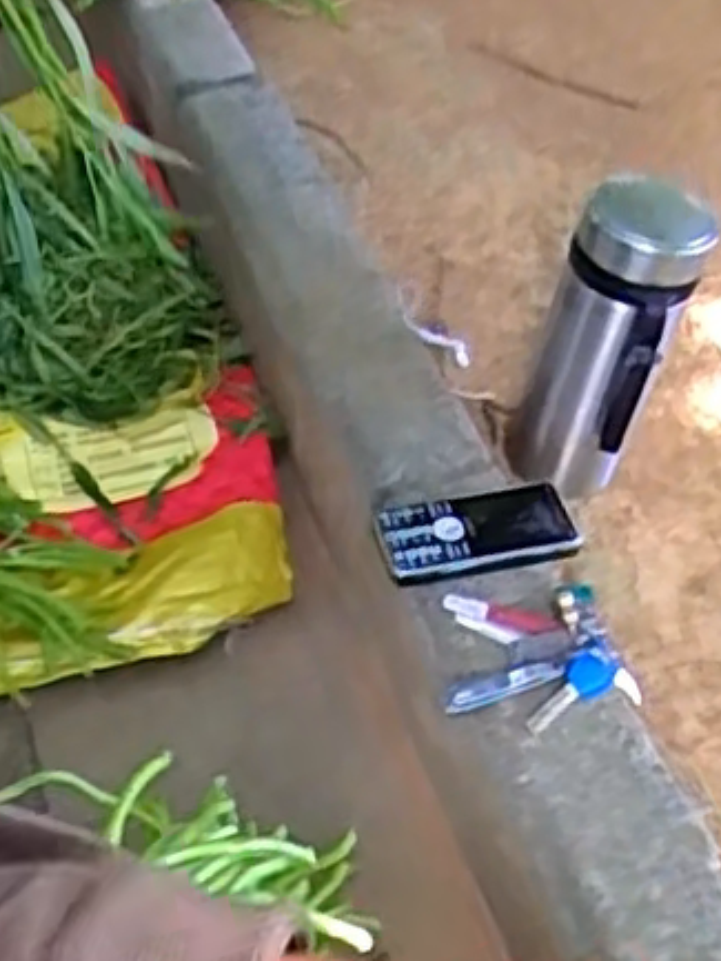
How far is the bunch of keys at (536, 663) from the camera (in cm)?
75.8
